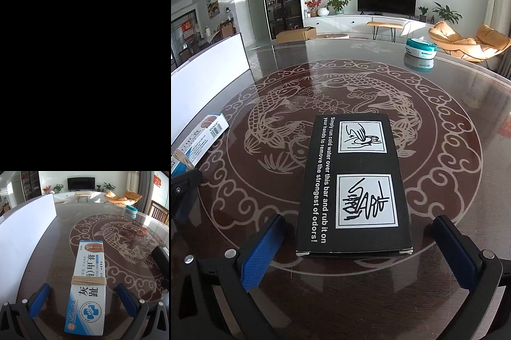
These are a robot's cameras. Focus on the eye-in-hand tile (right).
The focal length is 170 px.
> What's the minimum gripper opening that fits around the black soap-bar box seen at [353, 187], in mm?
Around 56 mm.
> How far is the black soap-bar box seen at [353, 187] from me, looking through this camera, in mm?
Around 94 mm.
